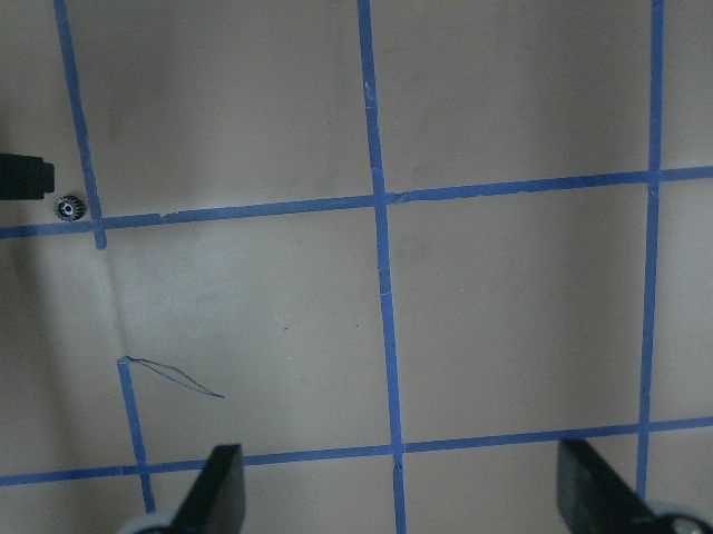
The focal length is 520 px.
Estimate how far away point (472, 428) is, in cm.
49.9
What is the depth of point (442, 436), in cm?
50.0
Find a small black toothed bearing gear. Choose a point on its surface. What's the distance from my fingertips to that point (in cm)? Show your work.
Where the fingertips would meet: pixel (396, 453), depth ≈ 16.0 cm
Small black toothed bearing gear: pixel (70, 208), depth ≈ 44.4 cm
Ahead = object depth - fingertip depth = 44.4 - 16.0 = 28.4 cm
Right of the fingertips ≈ -25.9 cm
Down from the fingertips ≈ -10.8 cm
Straight-line distance = sqrt(ahead^2 + right^2 + down^2) = sqrt(28.4^2 + (-25.9)^2 + (-10.8)^2) = 39.9 cm
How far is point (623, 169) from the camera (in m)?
0.45
